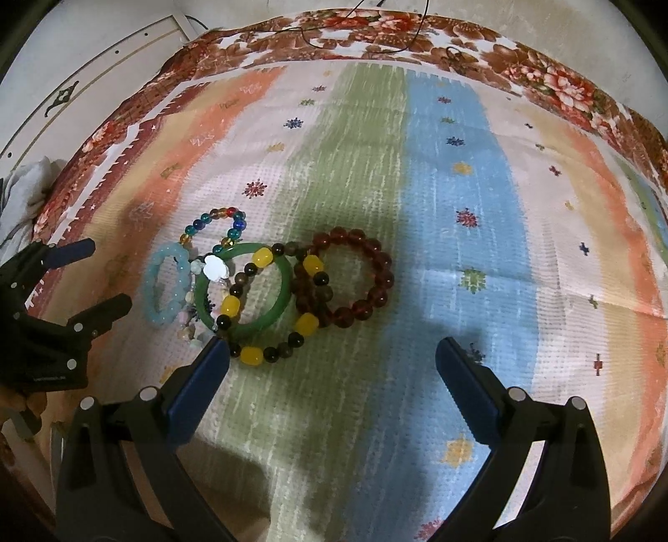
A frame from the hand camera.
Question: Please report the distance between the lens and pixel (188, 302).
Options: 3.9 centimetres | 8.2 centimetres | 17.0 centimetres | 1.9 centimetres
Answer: 17.0 centimetres

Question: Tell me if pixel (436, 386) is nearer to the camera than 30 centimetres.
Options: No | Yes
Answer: Yes

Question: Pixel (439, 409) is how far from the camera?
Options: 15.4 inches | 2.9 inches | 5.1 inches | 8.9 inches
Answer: 5.1 inches

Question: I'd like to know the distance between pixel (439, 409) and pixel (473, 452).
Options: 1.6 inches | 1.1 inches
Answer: 1.6 inches

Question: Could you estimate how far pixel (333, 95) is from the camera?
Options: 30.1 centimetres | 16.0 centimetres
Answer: 30.1 centimetres

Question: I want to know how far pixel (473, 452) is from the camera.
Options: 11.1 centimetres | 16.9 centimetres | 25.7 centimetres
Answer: 11.1 centimetres

